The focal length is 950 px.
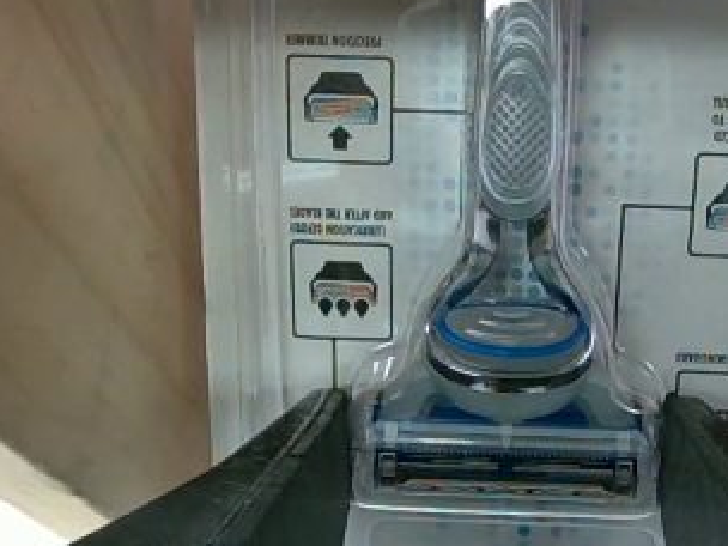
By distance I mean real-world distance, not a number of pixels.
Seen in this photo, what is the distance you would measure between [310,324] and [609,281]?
0.155 feet

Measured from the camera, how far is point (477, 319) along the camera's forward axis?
13.6cm

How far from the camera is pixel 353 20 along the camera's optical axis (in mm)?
137

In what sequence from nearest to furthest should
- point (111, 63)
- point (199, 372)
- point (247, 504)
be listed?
1. point (247, 504)
2. point (111, 63)
3. point (199, 372)

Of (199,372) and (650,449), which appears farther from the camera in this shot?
(199,372)

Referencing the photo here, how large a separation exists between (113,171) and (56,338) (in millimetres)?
26

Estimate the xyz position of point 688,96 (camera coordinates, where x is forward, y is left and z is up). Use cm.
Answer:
(13.3, -4.7, 2.6)

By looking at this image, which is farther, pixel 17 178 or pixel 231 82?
pixel 231 82

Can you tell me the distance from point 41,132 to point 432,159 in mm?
53

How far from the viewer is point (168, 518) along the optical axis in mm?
97

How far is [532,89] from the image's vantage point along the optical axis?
0.128 meters

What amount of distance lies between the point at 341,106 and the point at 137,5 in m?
0.031

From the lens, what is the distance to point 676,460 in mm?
121

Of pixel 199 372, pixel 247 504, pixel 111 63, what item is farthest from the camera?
pixel 199 372

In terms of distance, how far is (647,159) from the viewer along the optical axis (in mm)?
136

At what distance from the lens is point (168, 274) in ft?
0.512

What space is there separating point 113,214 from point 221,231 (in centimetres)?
1.8

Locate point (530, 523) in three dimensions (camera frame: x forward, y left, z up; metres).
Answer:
(0.152, -0.027, -0.041)

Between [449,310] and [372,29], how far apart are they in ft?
0.137

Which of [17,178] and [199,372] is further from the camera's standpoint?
[199,372]

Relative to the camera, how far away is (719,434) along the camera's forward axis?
0.114 meters

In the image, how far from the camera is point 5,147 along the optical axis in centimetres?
11.0

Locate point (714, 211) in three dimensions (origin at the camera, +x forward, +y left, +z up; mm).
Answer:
(137, -53, 9)
